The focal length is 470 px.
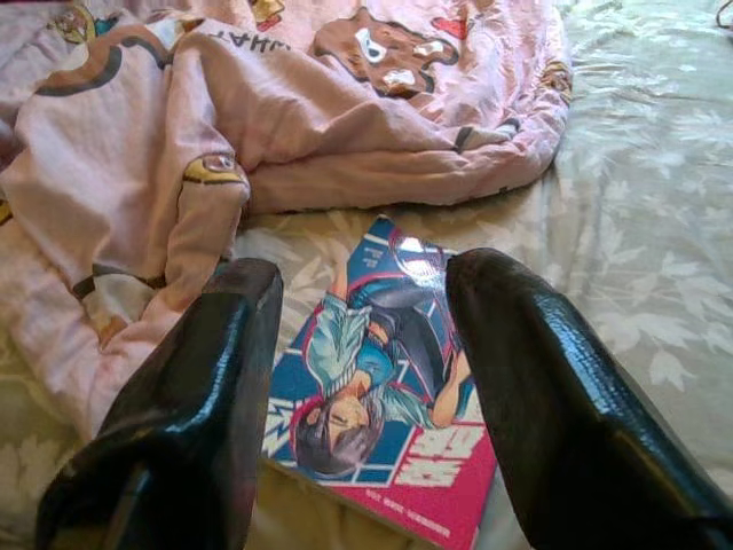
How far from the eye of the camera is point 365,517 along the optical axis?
255mm

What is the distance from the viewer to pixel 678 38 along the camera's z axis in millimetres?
694

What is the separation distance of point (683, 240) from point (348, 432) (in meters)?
0.345

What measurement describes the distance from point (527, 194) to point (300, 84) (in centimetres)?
23.3

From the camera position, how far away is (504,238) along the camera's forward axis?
396mm

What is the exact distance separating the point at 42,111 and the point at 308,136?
0.200 metres

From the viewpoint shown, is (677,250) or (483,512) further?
(677,250)

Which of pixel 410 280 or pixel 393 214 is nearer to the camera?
pixel 410 280

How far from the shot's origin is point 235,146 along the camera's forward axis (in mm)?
388

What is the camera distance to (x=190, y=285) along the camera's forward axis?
0.321 m

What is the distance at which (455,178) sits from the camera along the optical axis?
1.286 ft

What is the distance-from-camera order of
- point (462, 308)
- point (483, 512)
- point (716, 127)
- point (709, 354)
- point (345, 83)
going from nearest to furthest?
1. point (462, 308)
2. point (483, 512)
3. point (709, 354)
4. point (345, 83)
5. point (716, 127)

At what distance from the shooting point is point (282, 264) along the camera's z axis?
1.204 ft

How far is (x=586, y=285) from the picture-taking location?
0.364 meters

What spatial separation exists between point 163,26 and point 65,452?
37.2 cm

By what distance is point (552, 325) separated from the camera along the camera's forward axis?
0.065 meters

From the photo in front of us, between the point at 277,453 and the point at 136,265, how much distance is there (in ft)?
0.562

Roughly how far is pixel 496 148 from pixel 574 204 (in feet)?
0.311

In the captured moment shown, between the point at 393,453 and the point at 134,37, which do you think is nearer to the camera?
the point at 393,453

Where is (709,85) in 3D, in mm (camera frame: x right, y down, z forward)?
(462, -246, 598)

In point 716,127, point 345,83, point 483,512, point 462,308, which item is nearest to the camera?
point 462,308

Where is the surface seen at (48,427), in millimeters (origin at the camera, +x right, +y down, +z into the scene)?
(-195, 98, 285)

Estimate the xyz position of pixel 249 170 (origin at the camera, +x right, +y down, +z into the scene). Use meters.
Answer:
(-0.098, -0.088, 0.400)
